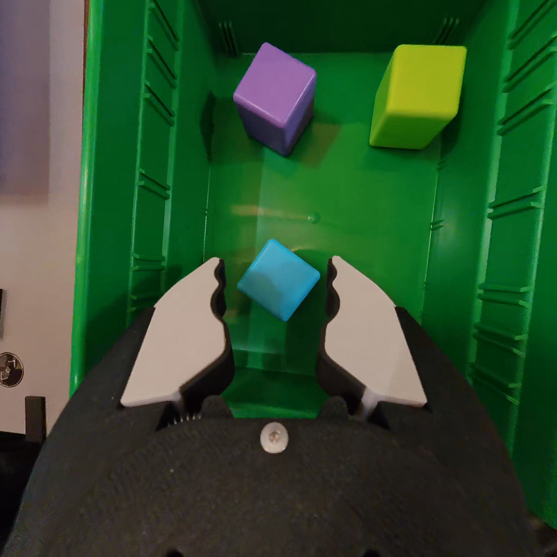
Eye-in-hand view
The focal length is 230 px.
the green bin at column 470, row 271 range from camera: 14.3 centimeters.
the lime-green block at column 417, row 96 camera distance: 14.2 centimeters.
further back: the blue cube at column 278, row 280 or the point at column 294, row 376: The point at column 294, row 376.
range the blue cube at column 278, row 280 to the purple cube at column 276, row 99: 11.6 centimeters.
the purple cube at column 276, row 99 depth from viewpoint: 15.0 centimeters.
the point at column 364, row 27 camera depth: 16.6 centimeters.
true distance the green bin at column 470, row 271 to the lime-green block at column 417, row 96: 11.1 centimeters.
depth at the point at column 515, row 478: 4.7 centimeters.
